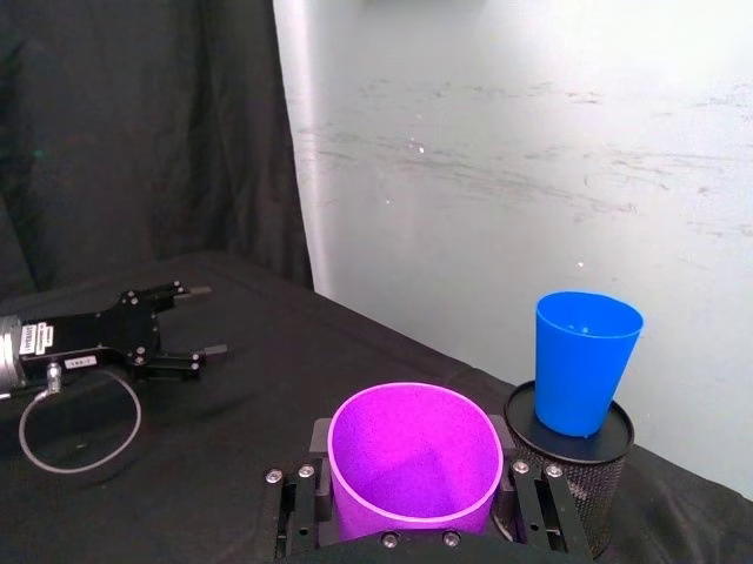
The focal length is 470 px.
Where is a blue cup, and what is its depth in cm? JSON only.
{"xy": [594, 323], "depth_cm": 31.7}
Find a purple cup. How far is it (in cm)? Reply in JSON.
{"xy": [414, 449], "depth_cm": 16.9}
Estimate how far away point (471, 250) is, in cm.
84.8
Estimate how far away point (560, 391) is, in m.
0.29
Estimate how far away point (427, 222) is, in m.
0.90
